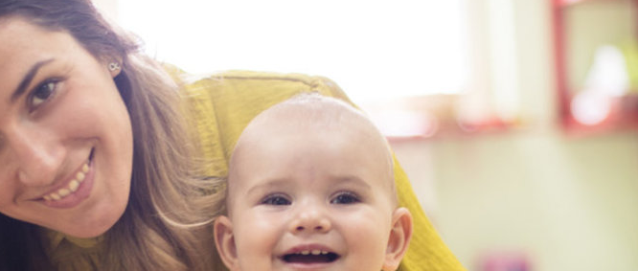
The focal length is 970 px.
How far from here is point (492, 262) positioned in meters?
3.35

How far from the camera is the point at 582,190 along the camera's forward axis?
11.6 feet

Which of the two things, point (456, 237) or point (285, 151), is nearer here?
point (285, 151)

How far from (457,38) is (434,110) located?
0.95ft

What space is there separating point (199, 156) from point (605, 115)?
271 cm

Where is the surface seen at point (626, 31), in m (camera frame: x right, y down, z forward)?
(1.13, -0.38, 3.64)

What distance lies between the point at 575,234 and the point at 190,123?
2.81 meters

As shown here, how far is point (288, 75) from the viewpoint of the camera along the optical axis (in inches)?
37.5

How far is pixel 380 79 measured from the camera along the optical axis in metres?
3.14

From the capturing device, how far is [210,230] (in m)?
0.84

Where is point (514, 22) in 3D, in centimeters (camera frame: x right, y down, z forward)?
(70, -40, 352)

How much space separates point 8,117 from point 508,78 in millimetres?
2958

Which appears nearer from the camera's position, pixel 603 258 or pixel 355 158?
pixel 355 158

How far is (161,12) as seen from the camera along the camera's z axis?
3011mm

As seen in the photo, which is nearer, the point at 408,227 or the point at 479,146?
the point at 408,227

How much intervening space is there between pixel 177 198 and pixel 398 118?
99.4 inches

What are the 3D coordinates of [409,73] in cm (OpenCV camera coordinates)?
(30, -20, 322)

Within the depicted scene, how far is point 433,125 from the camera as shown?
336cm

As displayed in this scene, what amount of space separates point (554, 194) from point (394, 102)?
694 millimetres

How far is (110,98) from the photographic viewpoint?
0.83 m

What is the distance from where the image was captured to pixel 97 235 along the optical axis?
85cm
